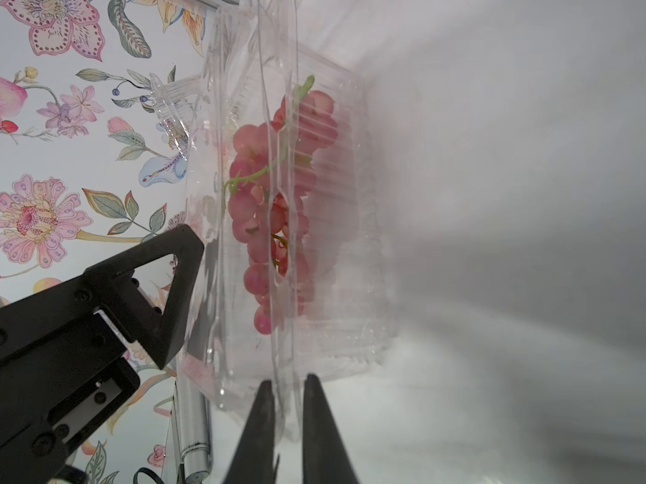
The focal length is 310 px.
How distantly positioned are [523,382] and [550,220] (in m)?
0.042

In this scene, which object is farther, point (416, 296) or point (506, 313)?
point (416, 296)

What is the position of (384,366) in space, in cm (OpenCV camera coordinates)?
(2.5, 5.0, 13.8)

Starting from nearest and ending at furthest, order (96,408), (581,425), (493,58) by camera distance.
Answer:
(581,425), (493,58), (96,408)

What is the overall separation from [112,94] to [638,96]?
681mm

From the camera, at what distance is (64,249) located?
508 mm

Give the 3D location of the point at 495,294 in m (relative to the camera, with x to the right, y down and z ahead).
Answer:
(0.052, 0.015, 0.101)

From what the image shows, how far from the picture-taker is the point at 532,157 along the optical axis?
9.5 centimetres

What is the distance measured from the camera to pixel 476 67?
0.365 feet

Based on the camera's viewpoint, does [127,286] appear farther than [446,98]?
Yes

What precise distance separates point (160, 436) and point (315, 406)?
72.4 centimetres

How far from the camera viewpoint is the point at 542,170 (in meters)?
0.092

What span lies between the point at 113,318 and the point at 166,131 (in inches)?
20.92

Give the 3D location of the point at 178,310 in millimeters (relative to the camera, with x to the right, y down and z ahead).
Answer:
(-69, 30, 138)

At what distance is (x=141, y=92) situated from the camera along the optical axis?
543 mm

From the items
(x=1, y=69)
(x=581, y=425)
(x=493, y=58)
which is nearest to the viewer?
(x=581, y=425)

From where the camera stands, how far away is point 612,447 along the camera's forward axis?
0.079m

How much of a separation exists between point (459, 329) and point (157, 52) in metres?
0.685

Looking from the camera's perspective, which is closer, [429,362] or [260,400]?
[260,400]

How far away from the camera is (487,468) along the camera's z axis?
3.92 inches

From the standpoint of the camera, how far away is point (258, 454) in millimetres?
67

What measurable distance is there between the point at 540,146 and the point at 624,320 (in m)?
0.044

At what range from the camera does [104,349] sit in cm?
14.6
